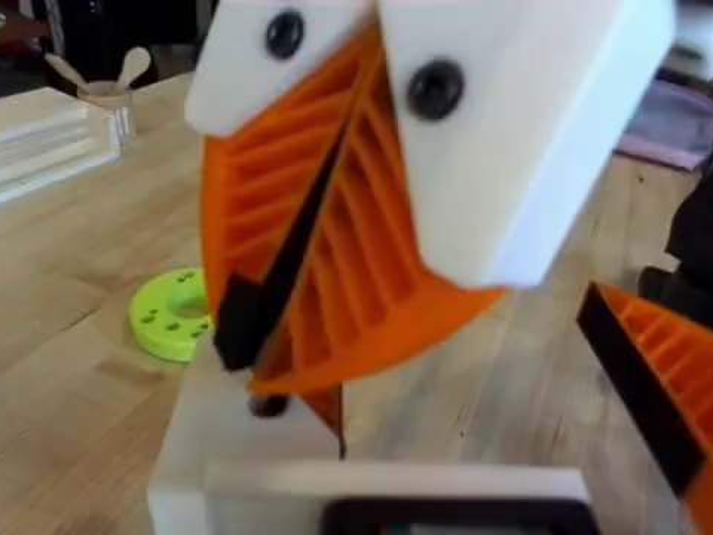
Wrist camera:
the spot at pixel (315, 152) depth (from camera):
5 in
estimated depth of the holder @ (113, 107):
24 in
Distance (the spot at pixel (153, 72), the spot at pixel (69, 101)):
69 in
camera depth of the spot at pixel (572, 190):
4 in
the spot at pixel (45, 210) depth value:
20 in
